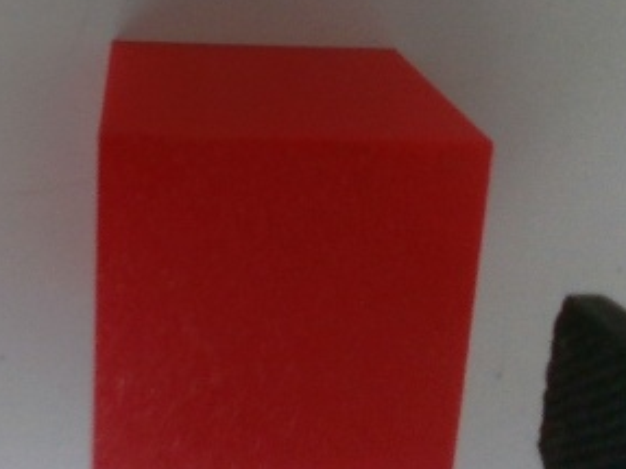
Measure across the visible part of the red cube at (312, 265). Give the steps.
Actual size ≈ 4.7 cm
Endpoints: (96, 260), (475, 270)
Size in the image = √((475 - 96)² + (270 - 260)²) = 379 px
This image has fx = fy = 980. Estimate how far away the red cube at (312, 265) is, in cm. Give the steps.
Depth = focal length · actual size / size in the image = 980 · 4.7 / 379 = 12.2 cm
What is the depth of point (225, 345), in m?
0.120
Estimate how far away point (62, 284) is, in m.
0.171
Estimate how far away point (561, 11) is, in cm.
16.1
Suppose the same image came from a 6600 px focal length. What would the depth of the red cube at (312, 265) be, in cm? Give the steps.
Depth = focal length · actual size / size in the image = 6600 · 4.7 / 379 = 81.8 cm
